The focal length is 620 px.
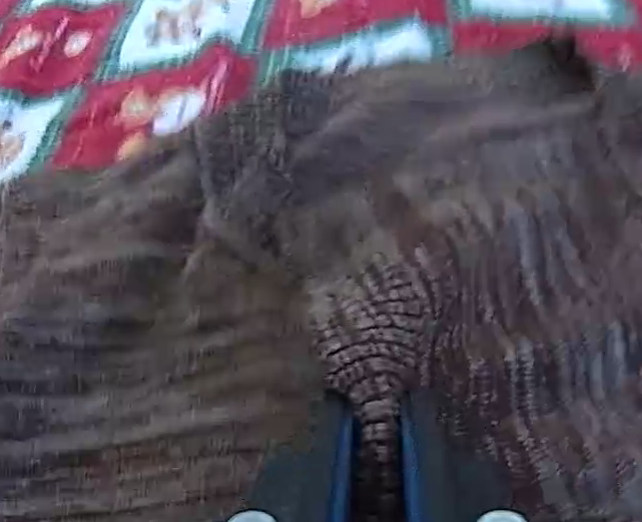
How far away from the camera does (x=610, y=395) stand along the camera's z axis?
134mm

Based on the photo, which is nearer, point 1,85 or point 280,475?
point 280,475

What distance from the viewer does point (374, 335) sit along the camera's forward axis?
148mm

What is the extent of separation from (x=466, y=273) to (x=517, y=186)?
0.036m

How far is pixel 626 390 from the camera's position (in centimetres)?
13.4

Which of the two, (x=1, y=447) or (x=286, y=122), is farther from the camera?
(x=286, y=122)

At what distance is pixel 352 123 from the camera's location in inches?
8.10

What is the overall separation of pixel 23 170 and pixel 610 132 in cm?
23.6

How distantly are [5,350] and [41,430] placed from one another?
0.030 metres

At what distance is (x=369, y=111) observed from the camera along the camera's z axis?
0.210 metres

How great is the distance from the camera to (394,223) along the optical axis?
17.5 cm

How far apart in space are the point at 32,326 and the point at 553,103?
0.621 ft

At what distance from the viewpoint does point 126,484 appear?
14.0cm

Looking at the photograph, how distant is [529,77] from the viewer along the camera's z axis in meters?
0.217

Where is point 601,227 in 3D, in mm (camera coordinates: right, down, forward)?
(80, -9, 163)

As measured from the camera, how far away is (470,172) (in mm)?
184

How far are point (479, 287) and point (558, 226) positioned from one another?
0.032 metres

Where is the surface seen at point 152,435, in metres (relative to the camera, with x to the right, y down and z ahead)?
(-0.043, 0.044, 0.148)

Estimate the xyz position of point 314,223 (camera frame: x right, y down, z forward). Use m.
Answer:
(-0.002, -0.011, 0.181)

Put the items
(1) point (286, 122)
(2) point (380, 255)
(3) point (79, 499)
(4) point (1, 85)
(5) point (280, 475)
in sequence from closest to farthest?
1. (5) point (280, 475)
2. (3) point (79, 499)
3. (2) point (380, 255)
4. (1) point (286, 122)
5. (4) point (1, 85)

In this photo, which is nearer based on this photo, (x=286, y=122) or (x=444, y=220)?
(x=444, y=220)

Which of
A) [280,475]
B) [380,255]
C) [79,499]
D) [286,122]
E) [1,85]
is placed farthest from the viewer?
[1,85]

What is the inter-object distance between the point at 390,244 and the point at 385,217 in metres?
0.012
